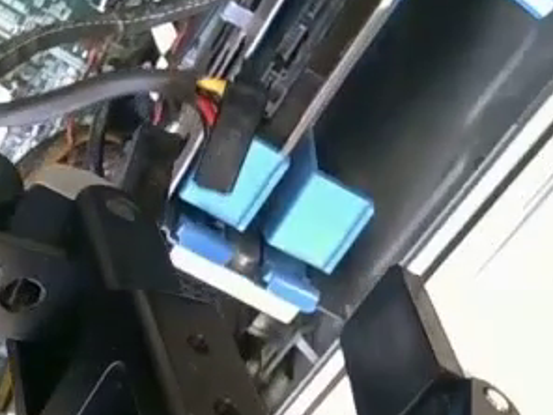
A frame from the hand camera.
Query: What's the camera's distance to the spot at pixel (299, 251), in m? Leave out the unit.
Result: 0.219
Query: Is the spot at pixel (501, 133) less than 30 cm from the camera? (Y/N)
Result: Y
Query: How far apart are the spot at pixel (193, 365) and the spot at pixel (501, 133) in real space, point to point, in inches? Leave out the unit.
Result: 5.7
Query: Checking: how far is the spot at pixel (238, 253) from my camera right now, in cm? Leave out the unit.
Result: 22.3
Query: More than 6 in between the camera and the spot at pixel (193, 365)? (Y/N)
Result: N
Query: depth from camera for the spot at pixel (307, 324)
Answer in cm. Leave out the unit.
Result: 24.8
